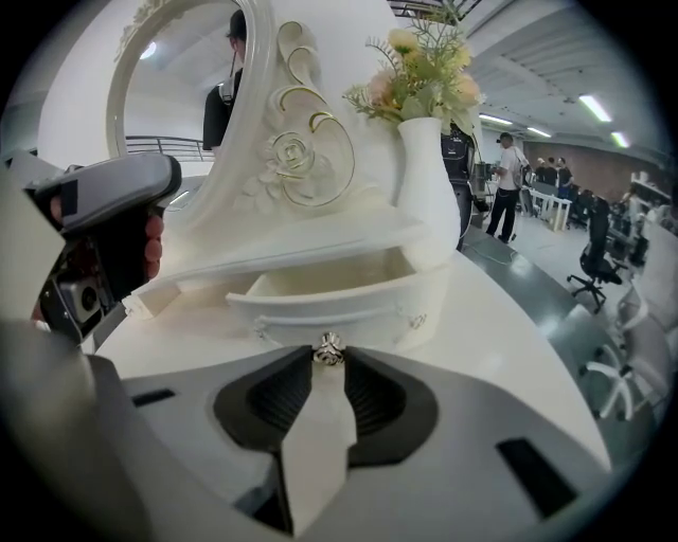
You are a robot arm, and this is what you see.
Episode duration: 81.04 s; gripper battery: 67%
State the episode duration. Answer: The episode duration is 81.04 s.
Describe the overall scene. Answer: A gripper is at the knob of an open drawer on an ornate white dressing table, with an oval mirror and a vase of flowers nearby. Another hand-held device is visible on the left. Behind the table is a large, brightly lit room with several people, tables and office chairs.
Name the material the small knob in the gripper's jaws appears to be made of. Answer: Shiny silver-coloured metal
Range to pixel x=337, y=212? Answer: I'd say 0.249 metres.
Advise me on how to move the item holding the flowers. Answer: Grip it firmly around its body and keep it upright so that it doesn't tip over or spill the flowers.
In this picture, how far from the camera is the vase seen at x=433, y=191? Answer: Depth: 0.182 metres.
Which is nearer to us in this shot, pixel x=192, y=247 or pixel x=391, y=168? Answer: Pixel x=391, y=168 is nearer the lens.
